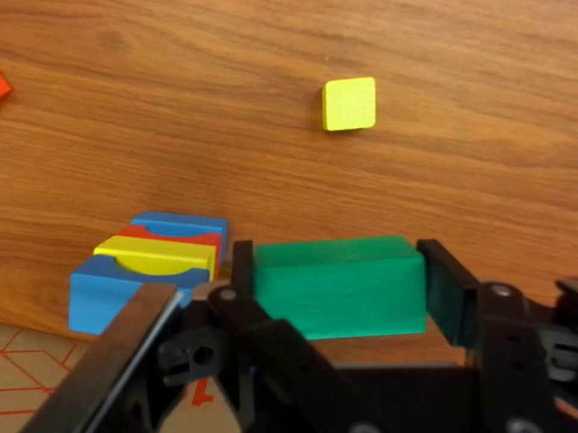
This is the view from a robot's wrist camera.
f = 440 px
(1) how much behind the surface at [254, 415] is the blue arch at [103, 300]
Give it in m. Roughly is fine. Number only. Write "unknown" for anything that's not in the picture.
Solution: 0.10
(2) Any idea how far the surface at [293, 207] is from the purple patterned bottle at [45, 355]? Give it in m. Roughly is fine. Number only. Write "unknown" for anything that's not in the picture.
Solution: unknown
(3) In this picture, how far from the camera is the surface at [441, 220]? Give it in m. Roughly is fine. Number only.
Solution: 0.31
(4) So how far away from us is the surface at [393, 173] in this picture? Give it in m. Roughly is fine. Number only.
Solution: 0.31
